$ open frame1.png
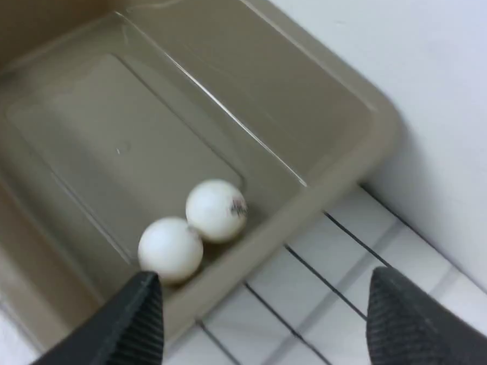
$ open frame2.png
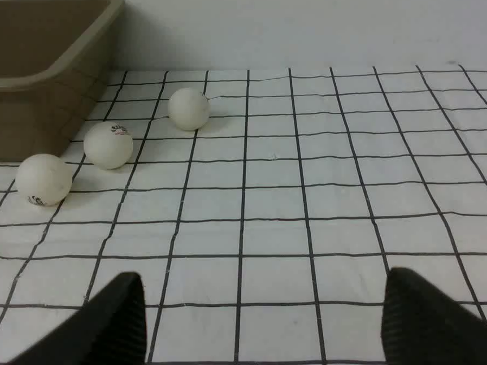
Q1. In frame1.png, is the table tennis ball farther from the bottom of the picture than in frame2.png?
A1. no

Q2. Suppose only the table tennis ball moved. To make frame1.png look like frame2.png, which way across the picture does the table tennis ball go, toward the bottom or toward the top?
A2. toward the top

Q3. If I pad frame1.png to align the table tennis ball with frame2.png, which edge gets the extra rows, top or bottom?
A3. bottom

